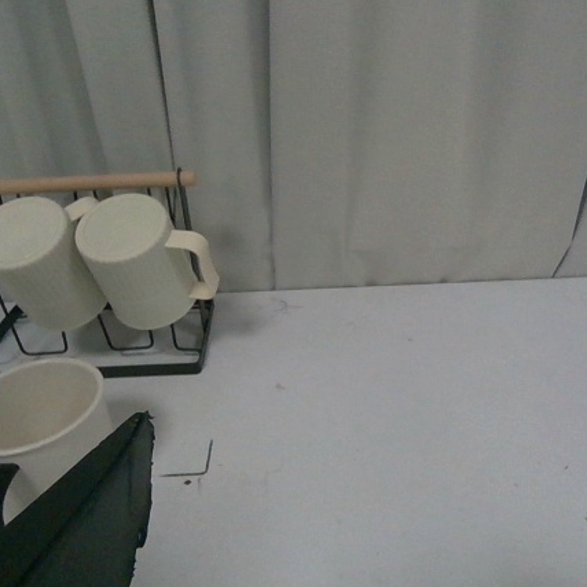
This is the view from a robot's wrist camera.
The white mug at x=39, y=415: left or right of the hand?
Left.
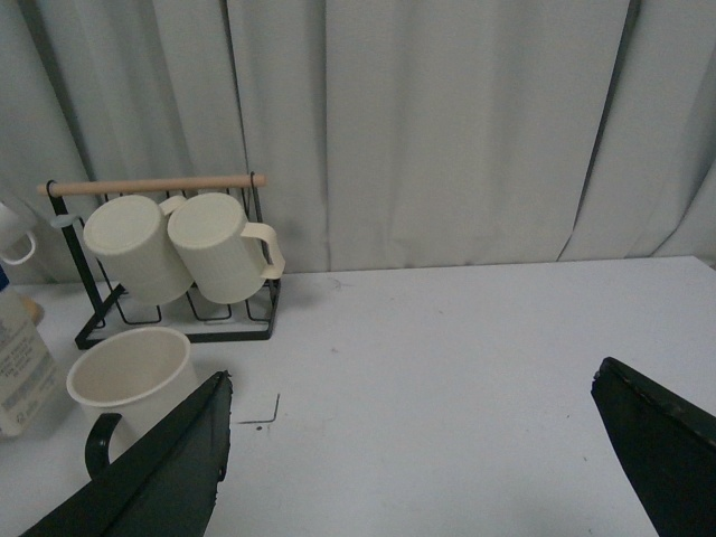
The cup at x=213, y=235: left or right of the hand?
Left.
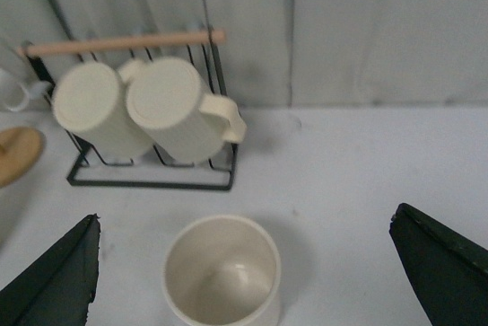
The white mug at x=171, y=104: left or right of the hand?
Left.
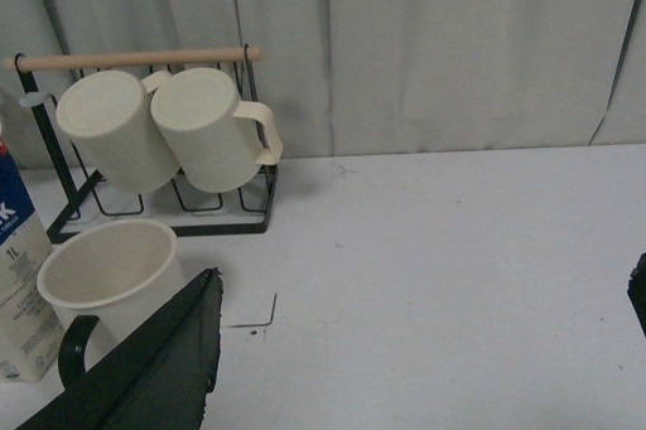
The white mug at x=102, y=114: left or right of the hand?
Left.
